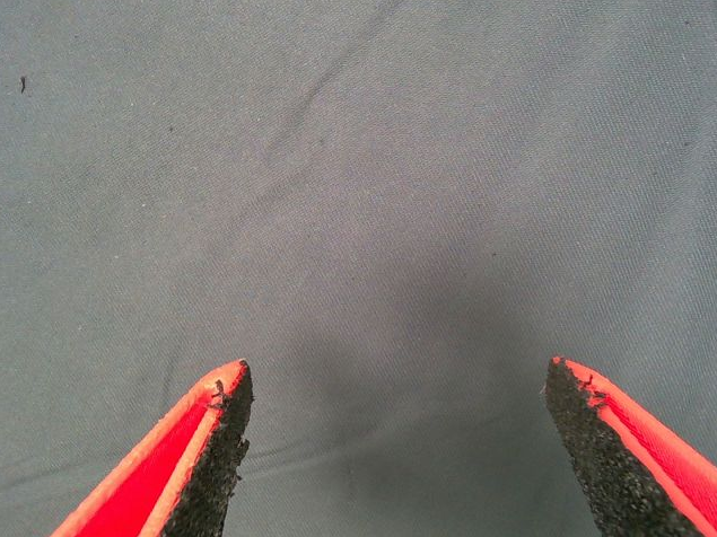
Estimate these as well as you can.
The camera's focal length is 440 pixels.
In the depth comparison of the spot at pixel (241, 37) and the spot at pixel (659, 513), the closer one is the spot at pixel (659, 513).
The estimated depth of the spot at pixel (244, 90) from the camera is 14.5 cm.
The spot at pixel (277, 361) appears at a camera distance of 15.8 cm.
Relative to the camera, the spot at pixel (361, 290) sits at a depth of 15.4 cm.
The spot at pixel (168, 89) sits 14.5 cm from the camera.
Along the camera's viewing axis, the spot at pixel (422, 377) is 15.8 cm out.
